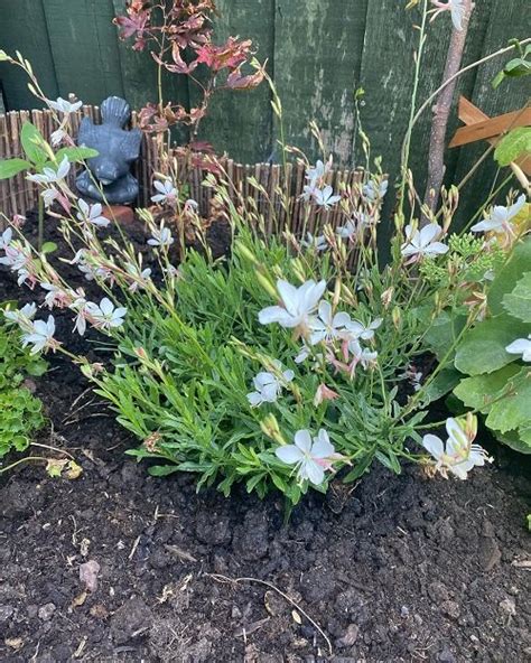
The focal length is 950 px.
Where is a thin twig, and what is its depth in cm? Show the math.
Pixel: (278, 591)
Opposite edges: (206, 573), (331, 643)
Size in pixels = sqrt((331 - 206)^2 + (643 - 573)^2) = 143 px
True size ≈ 11.0 cm
Depth = focal length * true size / size in pixels = 950 * 11.0 / 143 = 73.1 cm
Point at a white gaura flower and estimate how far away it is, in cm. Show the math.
Pixel: (455, 450)
Opposite edges: (425, 436), (484, 464)
Size in pixels = sqrt((484 - 425)^2 + (464 - 436)^2) = 65 px
True size ≈ 4.1 cm
Depth = focal length * true size / size in pixels = 950 * 4.1 / 65 = 59.9 cm
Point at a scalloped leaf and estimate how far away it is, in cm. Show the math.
Pixel: (485, 388)
Opposite edges: (462, 400), (520, 367)
Size in pixels = sqrt((520 - 462)^2 + (400 - 367)^2) = 67 px
True size ≈ 5.6 cm
Depth = focal length * true size / size in pixels = 950 * 5.6 / 67 = 79.4 cm
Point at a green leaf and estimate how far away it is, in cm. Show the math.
Pixel: (488, 345)
Opposite edges: (457, 369), (518, 321)
Size in pixels = sqrt((518 - 457)^2 + (369 - 321)^2) = 78 px
True size ≈ 6.4 cm
Depth = focal length * true size / size in pixels = 950 * 6.4 / 78 = 77.9 cm
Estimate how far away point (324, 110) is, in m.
1.040
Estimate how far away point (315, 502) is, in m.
0.778
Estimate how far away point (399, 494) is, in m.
0.784
